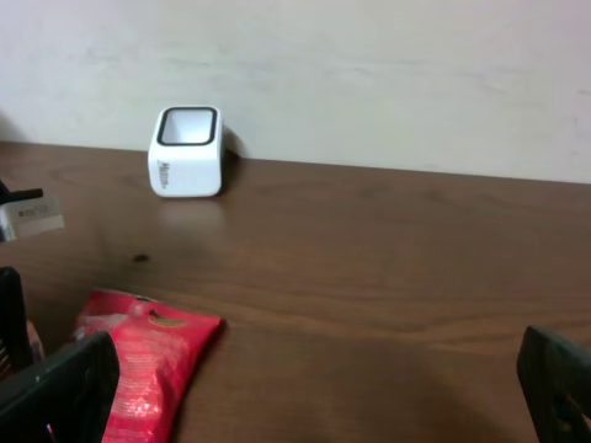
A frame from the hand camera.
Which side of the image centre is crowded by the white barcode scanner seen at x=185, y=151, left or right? Left.
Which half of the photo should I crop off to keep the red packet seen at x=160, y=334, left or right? Right.
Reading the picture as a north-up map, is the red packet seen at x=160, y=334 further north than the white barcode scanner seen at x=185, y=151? No.
